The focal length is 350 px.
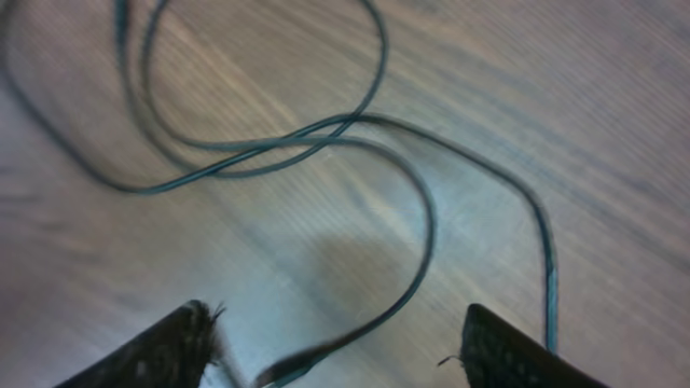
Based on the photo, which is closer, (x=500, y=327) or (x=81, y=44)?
(x=500, y=327)

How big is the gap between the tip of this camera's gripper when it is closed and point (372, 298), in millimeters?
143

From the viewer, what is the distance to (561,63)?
8.96 inches

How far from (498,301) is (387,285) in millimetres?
72

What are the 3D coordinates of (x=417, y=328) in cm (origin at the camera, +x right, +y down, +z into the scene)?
(5.0, 8.9, 22.9)

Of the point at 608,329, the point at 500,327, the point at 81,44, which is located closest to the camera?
the point at 500,327

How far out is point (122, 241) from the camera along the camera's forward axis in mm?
245

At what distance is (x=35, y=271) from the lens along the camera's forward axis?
24.9 cm

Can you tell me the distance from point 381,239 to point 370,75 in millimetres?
110

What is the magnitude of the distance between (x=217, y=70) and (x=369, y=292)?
18.5cm

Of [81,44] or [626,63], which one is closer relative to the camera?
[626,63]

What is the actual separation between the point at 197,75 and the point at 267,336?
0.613 feet

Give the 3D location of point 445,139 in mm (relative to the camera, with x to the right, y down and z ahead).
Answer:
(69, -35, 231)

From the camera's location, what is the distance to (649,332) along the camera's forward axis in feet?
0.718

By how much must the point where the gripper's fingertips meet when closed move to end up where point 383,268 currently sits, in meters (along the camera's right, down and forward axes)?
(0.028, 0.016, 0.137)

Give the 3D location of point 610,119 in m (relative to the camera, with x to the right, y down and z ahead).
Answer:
(0.174, -0.048, 0.224)

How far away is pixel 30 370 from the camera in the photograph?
24.7cm

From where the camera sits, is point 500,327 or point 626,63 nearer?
point 500,327

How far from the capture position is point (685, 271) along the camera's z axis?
219 millimetres

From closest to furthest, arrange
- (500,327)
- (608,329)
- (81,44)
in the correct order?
(500,327) → (608,329) → (81,44)

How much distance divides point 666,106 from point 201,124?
1.009 ft

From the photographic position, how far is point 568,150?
226 millimetres

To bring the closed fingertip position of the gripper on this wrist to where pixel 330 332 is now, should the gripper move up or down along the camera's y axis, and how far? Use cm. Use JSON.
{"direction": "down", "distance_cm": 5.9}

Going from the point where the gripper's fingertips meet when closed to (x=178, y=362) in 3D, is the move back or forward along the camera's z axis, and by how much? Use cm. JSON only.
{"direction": "back", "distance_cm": 2.2}

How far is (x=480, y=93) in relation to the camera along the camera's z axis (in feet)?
0.757

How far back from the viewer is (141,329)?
0.794 ft

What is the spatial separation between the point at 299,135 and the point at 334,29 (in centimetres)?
7.7
